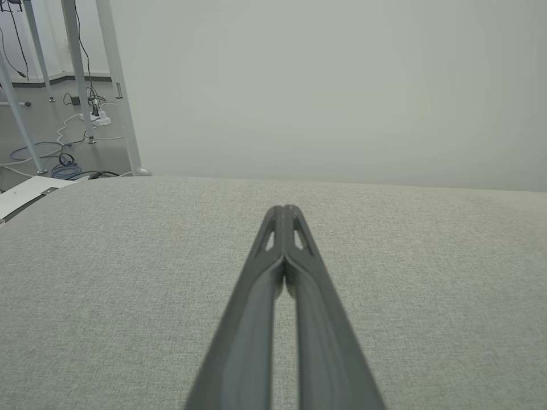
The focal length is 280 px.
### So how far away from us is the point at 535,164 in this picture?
approx. 67.4 cm

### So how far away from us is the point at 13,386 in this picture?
approx. 19.2 cm

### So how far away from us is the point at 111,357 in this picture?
approx. 21.2 cm

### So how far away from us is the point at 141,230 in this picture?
approx. 33.3 cm

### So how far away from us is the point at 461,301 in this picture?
approx. 26.7 cm

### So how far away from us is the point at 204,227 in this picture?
approx. 34.0 cm

